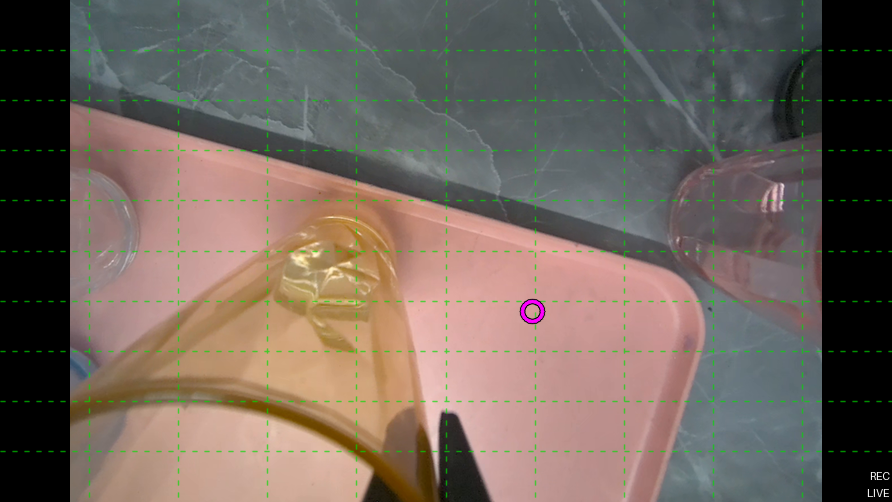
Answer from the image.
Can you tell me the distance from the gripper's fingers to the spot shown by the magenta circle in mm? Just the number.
132

